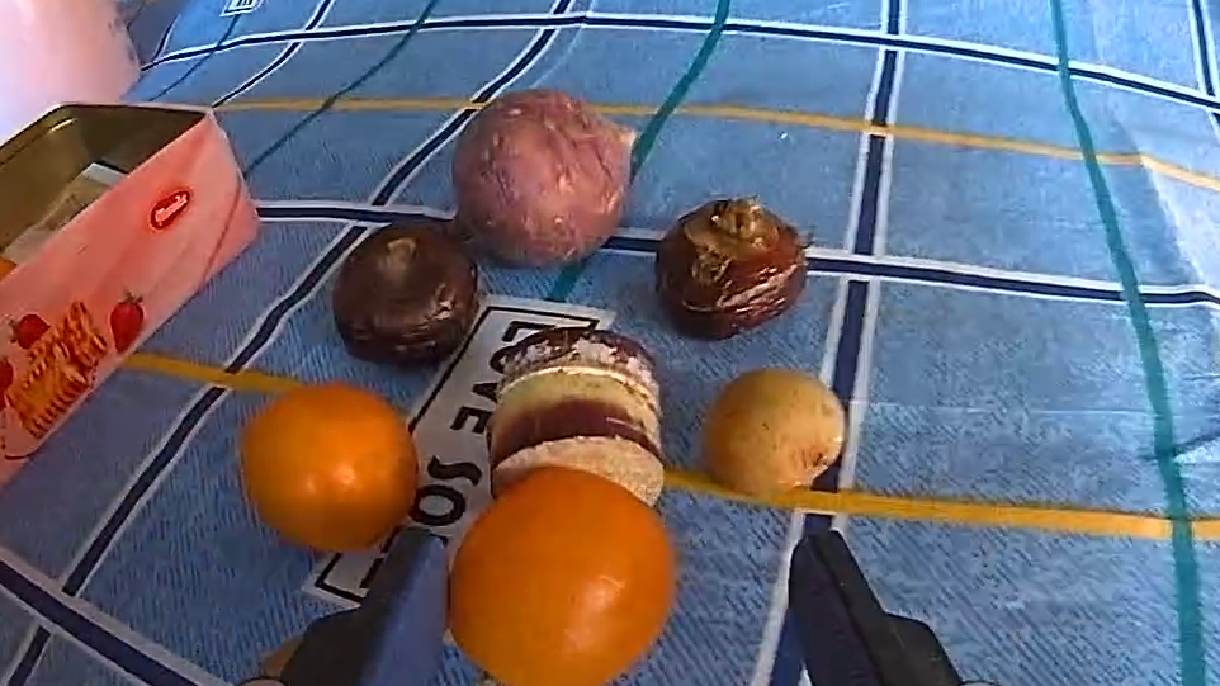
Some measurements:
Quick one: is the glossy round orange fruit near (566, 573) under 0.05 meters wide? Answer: yes
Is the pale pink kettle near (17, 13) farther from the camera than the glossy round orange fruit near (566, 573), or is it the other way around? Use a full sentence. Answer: Out of the pale pink kettle near (17, 13) and the glossy round orange fruit near (566, 573), the one further from the camera is the pale pink kettle.
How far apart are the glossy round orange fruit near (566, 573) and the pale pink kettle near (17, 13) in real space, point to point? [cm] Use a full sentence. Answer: Measured in 3D, the distance from the glossy round orange fruit near (566, 573) to the pale pink kettle near (17, 13) is 46.4 centimeters.
